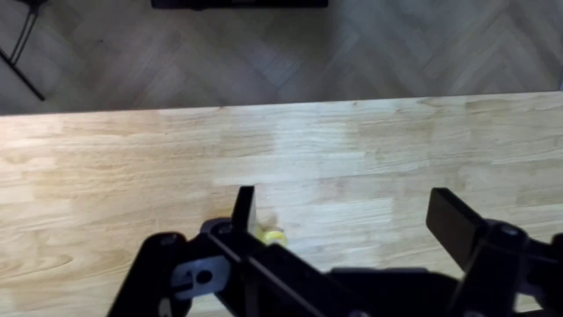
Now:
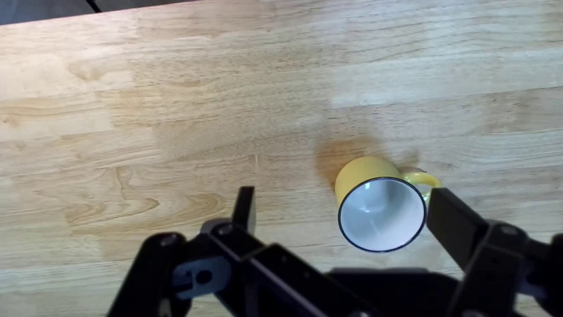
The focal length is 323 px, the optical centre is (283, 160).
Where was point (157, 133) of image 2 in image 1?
[73, 203]
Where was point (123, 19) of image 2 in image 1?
[50, 121]
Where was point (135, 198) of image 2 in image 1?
[51, 255]
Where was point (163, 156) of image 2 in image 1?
[78, 221]
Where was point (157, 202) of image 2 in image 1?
[71, 258]
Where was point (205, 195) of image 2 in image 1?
[113, 251]
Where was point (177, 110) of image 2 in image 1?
[92, 186]
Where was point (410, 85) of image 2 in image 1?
[267, 172]
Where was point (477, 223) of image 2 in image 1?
on the gripper
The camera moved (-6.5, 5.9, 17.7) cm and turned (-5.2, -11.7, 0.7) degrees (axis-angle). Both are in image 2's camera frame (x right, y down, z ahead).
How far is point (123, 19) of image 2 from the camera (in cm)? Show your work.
Match in image 1: (50, 121)
Lens distortion: small
With the camera's turn undone = (50, 121) rotated by (5.2, 11.7, -0.7) degrees = (136, 99)
Parallax in y = 99 - 19 = 80 px
Pixels from centre = 99 - 160 = -61 px
Depth = (focal length · move down - pixels from centre · move ahead) / parallax = (323 · 5.9 - (-61) · 17.7) / 80 = (1905.7 - (-1079.7)) / 80 = 2985.4 / 80 = 37.3 cm
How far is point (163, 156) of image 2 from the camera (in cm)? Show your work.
Match in image 1: (78, 221)
Lens distortion: small
With the camera's turn undone = (78, 221) rotated by (5.2, 11.7, -0.7) degrees = (163, 188)
Parallax in y = 188 - 156 = 32 px
Pixels from centre = 188 - 160 = 28 px
Depth = (focal length · move down - pixels from centre · move ahead) / parallax = (323 · 5.9 - 28 · 17.7) / 32 = (1905.7 - 495.6) / 32 = 1410.1 / 32 = 44.1 cm
